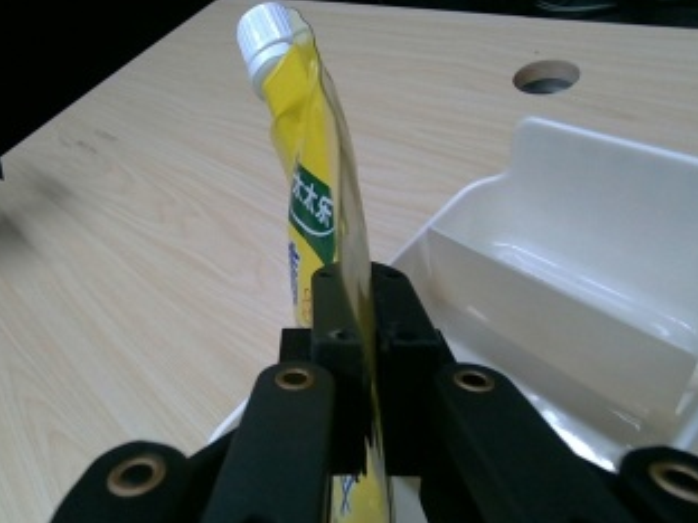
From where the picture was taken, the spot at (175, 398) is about 29.9cm away.
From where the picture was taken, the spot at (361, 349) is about 7.5cm away.
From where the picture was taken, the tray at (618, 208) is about 23.9cm away.
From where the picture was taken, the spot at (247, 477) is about 5.2cm away.
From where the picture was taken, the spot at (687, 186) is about 21.1cm away.
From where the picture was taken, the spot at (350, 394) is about 7.6cm away.
